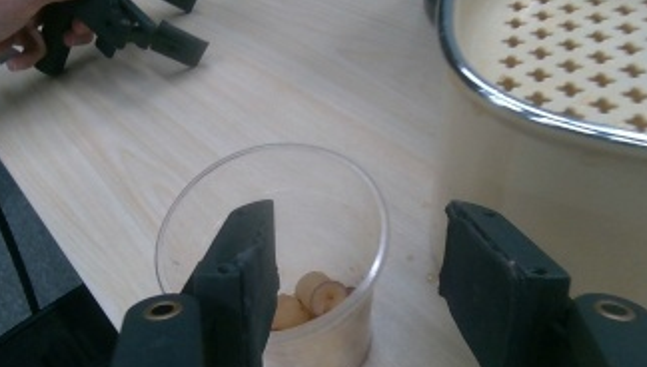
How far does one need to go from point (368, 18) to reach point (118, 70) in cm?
21.5

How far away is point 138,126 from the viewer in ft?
1.047

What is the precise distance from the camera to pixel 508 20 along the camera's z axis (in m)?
0.172

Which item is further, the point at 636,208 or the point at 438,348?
the point at 438,348

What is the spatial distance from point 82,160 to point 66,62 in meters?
0.137

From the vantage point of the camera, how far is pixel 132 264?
0.243m

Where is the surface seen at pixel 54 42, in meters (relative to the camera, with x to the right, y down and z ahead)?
(-0.213, -0.112, 0.346)

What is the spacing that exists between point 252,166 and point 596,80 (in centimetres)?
12.2

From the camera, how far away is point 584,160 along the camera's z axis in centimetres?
10.1

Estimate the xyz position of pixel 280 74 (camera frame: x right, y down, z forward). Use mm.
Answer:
(-33, -83, 338)

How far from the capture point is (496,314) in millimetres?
77

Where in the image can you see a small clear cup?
[280, 254]

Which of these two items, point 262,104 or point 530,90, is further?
point 262,104

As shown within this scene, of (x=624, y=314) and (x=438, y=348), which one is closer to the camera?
(x=624, y=314)

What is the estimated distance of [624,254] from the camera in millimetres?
119

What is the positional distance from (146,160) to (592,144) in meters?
0.269

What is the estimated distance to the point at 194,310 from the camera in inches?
2.60

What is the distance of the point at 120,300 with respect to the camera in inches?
9.01

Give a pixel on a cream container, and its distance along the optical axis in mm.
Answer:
(600, 154), 98 mm
